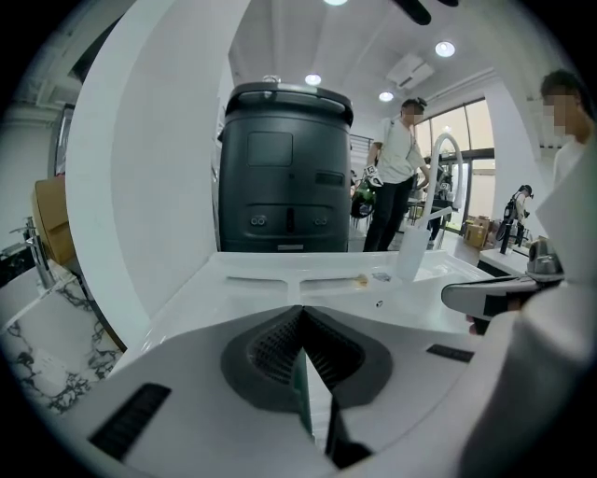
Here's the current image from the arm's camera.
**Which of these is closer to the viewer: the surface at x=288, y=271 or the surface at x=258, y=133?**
the surface at x=288, y=271

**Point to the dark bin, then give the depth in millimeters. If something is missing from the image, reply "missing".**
x=284, y=168, 449 millimeters

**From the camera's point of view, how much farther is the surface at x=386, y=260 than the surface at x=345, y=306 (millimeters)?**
86 millimeters

